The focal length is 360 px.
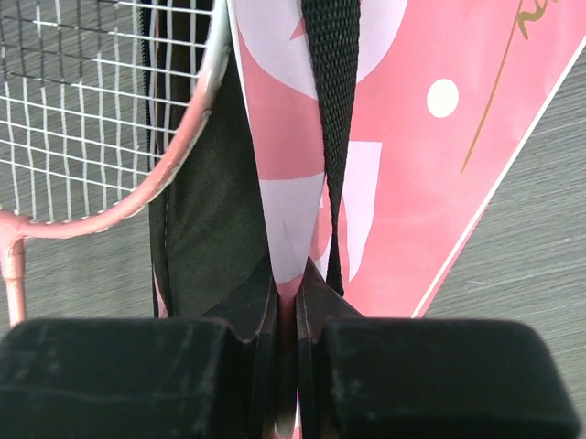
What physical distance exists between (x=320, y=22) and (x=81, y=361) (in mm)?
93

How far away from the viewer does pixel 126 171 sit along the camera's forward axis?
219 millimetres

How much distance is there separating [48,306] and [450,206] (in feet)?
0.90

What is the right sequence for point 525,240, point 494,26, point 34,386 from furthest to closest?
1. point 525,240
2. point 494,26
3. point 34,386

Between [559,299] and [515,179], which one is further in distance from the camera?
[559,299]

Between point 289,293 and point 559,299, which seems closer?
point 289,293

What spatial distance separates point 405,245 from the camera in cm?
21.5

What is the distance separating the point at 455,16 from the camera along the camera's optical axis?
0.594 feet

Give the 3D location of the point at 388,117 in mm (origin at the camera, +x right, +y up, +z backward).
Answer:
(52, 56, -197)

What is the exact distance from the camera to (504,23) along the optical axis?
0.595 feet

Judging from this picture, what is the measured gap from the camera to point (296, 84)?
3.70 inches

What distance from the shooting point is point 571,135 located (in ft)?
0.67

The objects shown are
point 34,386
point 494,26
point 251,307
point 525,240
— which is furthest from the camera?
point 525,240

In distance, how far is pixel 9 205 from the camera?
228 mm

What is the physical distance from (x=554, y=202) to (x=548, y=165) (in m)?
0.02

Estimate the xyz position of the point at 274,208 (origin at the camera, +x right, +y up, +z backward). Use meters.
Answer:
(-0.006, 0.003, -0.099)

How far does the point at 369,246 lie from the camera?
0.21 m

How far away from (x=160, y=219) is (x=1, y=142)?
107 millimetres

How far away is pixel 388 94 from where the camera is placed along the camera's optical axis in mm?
193

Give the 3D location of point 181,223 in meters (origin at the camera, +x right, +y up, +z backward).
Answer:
(-0.069, -0.003, -0.219)

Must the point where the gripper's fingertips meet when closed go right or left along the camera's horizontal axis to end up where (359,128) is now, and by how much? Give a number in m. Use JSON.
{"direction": "right", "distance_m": 0.039}

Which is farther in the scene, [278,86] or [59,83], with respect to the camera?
[59,83]

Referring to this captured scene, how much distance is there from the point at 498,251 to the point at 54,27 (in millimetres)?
294

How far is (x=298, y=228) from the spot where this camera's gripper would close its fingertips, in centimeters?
4.9

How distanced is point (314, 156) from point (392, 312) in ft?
0.52

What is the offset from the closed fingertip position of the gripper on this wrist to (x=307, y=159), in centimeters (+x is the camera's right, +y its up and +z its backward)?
(0.6, 3.5, 5.0)

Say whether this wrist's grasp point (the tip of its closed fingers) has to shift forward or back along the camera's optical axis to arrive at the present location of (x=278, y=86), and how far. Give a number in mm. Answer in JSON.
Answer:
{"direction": "back", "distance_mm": 56}
